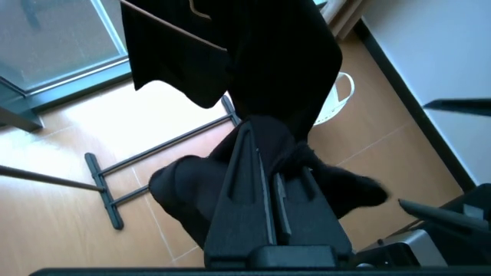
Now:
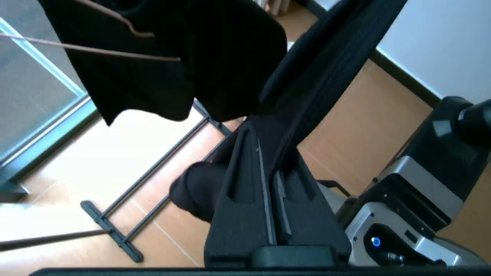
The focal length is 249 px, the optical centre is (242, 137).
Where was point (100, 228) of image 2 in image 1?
[94, 183]
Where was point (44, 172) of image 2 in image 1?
[64, 113]
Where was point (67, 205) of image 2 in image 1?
[73, 152]
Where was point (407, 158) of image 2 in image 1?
[423, 232]
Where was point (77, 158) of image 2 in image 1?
[98, 111]
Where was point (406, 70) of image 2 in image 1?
[445, 138]
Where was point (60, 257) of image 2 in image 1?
[49, 196]
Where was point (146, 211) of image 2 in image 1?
[141, 183]
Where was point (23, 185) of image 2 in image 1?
[41, 119]
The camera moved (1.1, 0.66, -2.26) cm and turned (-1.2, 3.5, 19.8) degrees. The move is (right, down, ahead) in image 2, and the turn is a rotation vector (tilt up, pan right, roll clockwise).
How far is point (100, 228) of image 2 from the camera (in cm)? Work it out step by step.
Same point in image 1: (94, 183)
Lens distortion: small
With the camera's turn undone = (94, 183) rotated by (1.2, -3.5, -19.8) degrees = (98, 231)
Disparity in y = 231 - 228 = 3 px, too small to triangulate
Depth by eye ~ 119.6 cm
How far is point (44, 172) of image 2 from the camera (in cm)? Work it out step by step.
Same point in image 1: (64, 113)
Lens distortion: small
With the camera's turn undone = (64, 113) rotated by (1.2, -3.5, -19.8) degrees = (42, 174)
Disparity in x = 42 - 44 = -2 px, too small to triangulate
Depth by eye ~ 125.4 cm
